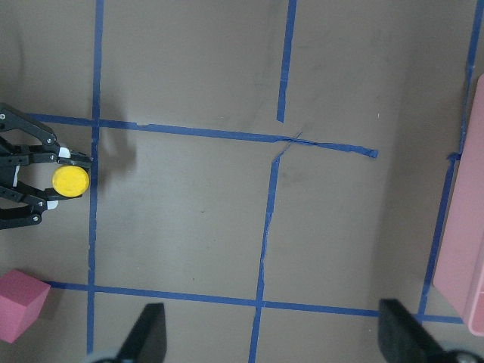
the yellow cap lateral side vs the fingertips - Left.
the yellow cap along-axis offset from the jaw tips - 24.1 centimeters.
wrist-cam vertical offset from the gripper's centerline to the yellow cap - 3.6 centimeters up.
